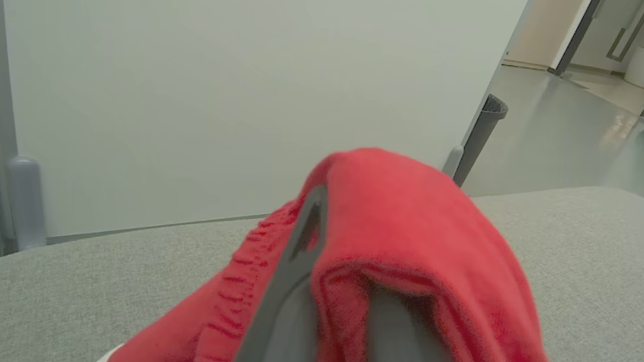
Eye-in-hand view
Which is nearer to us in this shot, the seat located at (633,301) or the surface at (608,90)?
the seat located at (633,301)
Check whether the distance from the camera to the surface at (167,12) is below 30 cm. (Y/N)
N
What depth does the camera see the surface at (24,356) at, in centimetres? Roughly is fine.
27 cm
